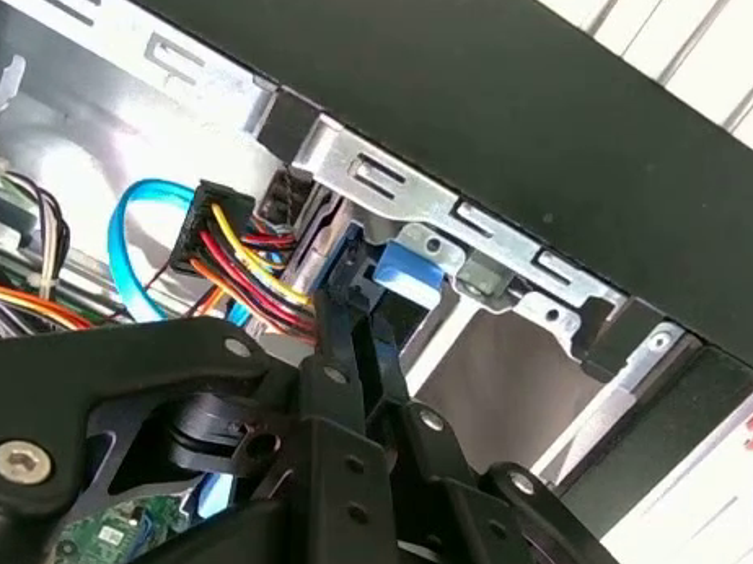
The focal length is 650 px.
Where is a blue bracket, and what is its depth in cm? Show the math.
Pixel: (403, 276)
Opposite edges: (379, 259), (439, 290)
Size in pixels = √((439 − 379)² + (290 − 259)²) = 68 px
Real size ≈ 1.6 cm
Distance = focal length × real size / size in pixels = 650 × 1.6 / 68 = 15.3 cm
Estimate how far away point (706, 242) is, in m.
0.135
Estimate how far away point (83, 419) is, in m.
0.081
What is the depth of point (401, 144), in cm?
12.9
